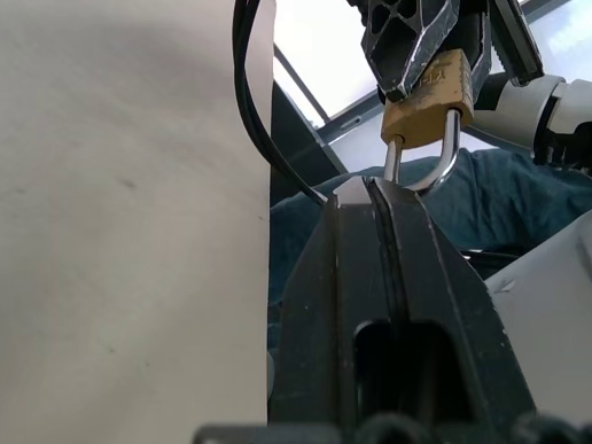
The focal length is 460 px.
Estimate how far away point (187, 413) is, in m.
0.192
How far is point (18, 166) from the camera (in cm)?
18.2
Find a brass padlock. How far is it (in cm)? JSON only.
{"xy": [415, 119], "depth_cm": 11.6}
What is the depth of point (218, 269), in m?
0.258
